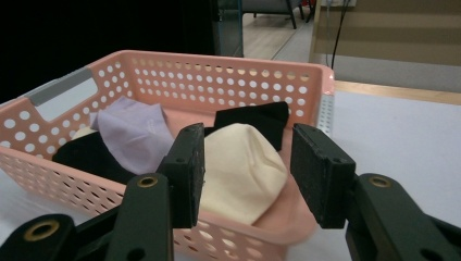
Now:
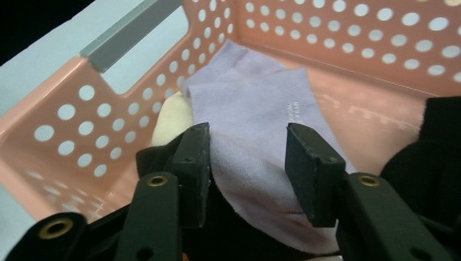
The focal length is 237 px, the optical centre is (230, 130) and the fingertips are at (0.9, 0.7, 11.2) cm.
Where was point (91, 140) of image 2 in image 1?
[22, 145]
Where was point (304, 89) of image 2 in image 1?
[158, 114]
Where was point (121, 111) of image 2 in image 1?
[46, 130]
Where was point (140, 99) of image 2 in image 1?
[60, 126]
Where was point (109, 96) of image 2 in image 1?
[39, 120]
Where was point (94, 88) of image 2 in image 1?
[29, 113]
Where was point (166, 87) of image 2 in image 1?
[80, 122]
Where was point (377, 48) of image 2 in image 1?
[206, 95]
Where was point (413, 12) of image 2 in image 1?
[219, 77]
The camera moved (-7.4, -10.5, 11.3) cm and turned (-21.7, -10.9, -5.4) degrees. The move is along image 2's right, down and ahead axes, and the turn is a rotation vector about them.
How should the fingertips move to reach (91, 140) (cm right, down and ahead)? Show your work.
Same point in image 1: (22, 145)
Lens distortion: small
With the camera's turn undone = (22, 145) rotated by (21.7, 10.9, 5.4) degrees = (85, 40)
Disparity in y = 40 - 140 = -100 px
Pixels from centre = 40 - 130 = -90 px
Depth = (focal length * move down - pixels from centre * move ahead) / disparity = (237 * (-10.5) - (-90) * 11.3) / (-100) = (-2488.5 - (-1017)) / (-100) = -1471.5 / (-100) = 14.7 cm
Right of the camera = (x - centre x) * depth / focal length = (91 - 230) * 14.7 / 237 = -8.6 cm
Down from the camera = (y - centre y) * depth / focal length = (140 - 130) * 14.7 / 237 = 0.6 cm
From the fingertips = (right, down, depth) - fingertips = (-8.6, 0.6, 14.7) - (0.9, 0.7, 11.2) = (-9.5, -0.1, 3.5) cm
If I closed now, would that point be between the fingertips? no
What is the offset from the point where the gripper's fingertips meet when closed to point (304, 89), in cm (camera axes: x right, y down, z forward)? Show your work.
Same point in image 1: (158, 114)
Lens distortion: small
With the camera's turn undone = (158, 114) rotated by (21.7, 10.9, 5.4) degrees = (207, 14)
Disparity in x = 207 - 304 = -97 px
Pixels from centre = 207 - 230 = -23 px
Depth = (focal length * move right - pixels from centre * move ahead) / disparity = (237 * (-7.4) - (-23) * 11.3) / (-97) = (-1753.8 - (-259.9)) / (-97) = -1493.9 / (-97) = 15.4 cm
Right of the camera = (x - centre x) * depth / focal length = (304 - 230) * 15.4 / 237 = 4.8 cm
Down from the camera = (y - centre y) * depth / focal length = (89 - 130) * 15.4 / 237 = -2.7 cm
From the fingertips = (right, down, depth) - fingertips = (4.8, -2.7, 15.4) - (0.9, 0.7, 11.2) = (3.9, -3.4, 4.2) cm
If I closed now, would that point be between the fingertips? no
